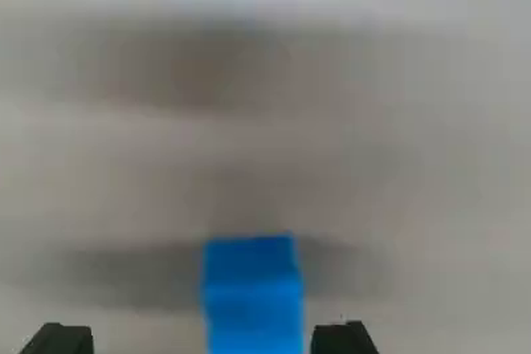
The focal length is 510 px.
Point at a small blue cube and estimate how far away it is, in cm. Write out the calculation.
Pixel: (253, 292)
Edge pixels: (203, 302), (302, 297)
Size in pixels = √((302 − 203)² + (302 − 297)²) = 99 px
Physical size ≈ 3.6 cm
Depth = focal length × physical size / size in pixels = 510 × 3.6 / 99 = 18.5 cm
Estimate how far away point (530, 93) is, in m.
0.19
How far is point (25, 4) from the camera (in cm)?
17.9
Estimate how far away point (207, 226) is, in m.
0.21
